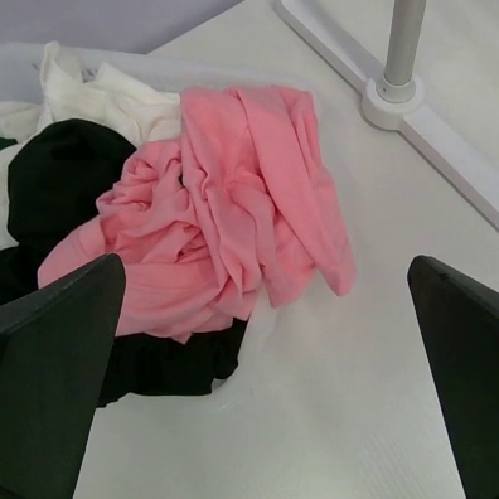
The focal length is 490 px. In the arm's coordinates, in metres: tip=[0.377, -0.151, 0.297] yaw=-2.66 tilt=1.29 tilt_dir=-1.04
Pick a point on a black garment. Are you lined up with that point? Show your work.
Black garment: at (71, 163)
Where the gripper would land if it went straight down: (333, 369)
Offset right in the picture: about -0.170 m
Offset up in the picture: about 0.126 m
Picture right, in the arm's axes = (cos(yaw), sin(yaw)) = (cos(-2.66), sin(-2.66)) = (-0.886, -0.463)
Picture up, in the arm's axes = (-sin(yaw), cos(yaw)) = (0.463, -0.886)
Move = offset right * picture right + offset up * picture up = -0.170 * (-0.886, -0.463) + 0.126 * (0.463, -0.886) = (0.209, -0.033) m
Goal = tip + move = (0.377, -0.151) + (0.209, -0.033) = (0.586, -0.184) m
Length of the move = sqrt(0.209^2 + (-0.033)^2) = 0.212 m
Lined up (within 0.02 m)? 0.212 >= 0.02, so no
